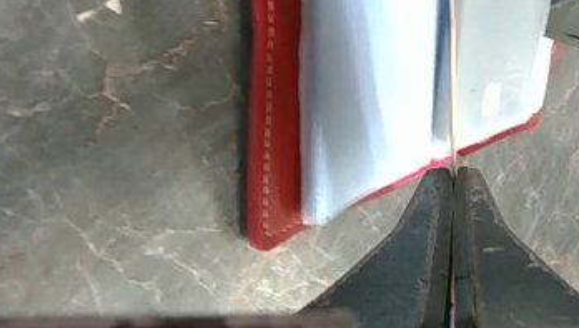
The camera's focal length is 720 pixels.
Q: Verify: pixel (519, 205) has smaller depth from the camera than pixel (518, 9).
A: No
Q: If you stretched a string from pixel (518, 9) straight to pixel (519, 205), how long would it be? Report lengths in cm. A rough figure will do.
A: 11 cm
Q: Depth of pixel (133, 40) from the viewer? Report lengths in cm. A rough figure will do.
A: 15 cm
